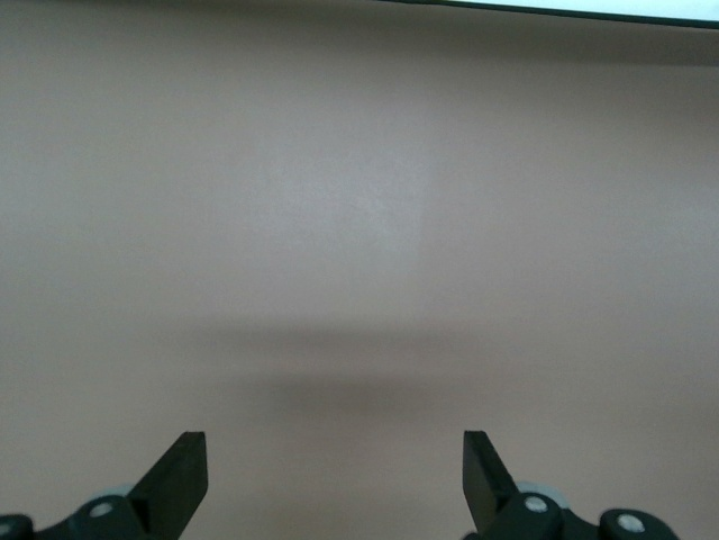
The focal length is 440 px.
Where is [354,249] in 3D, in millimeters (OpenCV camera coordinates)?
(-11, -32, 545)

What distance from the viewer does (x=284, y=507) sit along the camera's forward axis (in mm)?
553

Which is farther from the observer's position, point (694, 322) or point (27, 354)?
point (694, 322)

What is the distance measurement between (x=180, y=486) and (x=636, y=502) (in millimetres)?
655

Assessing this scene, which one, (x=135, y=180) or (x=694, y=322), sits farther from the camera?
(x=694, y=322)

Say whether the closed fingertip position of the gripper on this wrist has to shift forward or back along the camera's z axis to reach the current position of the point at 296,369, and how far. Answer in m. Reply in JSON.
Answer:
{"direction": "forward", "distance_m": 0.383}

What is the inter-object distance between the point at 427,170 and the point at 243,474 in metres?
0.448

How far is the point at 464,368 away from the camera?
1.825 feet

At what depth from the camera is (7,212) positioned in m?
0.525

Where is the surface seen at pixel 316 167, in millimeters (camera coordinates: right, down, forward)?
(-58, -133, 539)

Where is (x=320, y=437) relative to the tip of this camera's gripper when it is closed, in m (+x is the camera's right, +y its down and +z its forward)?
(-0.043, 0.143, 0.387)

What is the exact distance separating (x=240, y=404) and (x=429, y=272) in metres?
0.289

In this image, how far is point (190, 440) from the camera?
14.2 centimetres

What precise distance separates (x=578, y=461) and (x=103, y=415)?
2.004 feet

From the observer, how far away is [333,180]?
0.540 m

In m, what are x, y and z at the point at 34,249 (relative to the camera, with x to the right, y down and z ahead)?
(-0.402, -0.031, 0.528)

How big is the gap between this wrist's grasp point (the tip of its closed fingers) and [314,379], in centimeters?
39.4

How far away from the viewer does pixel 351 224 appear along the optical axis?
0.543 m

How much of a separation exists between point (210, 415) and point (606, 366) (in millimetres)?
512

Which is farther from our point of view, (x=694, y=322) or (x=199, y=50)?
(x=694, y=322)

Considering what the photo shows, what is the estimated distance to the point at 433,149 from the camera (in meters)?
0.544

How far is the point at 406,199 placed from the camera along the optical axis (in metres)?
0.545

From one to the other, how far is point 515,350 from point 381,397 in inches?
7.16

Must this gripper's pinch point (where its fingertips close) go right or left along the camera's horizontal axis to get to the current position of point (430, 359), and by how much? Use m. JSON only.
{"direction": "right", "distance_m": 0.096}

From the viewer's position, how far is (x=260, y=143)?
0.535 metres
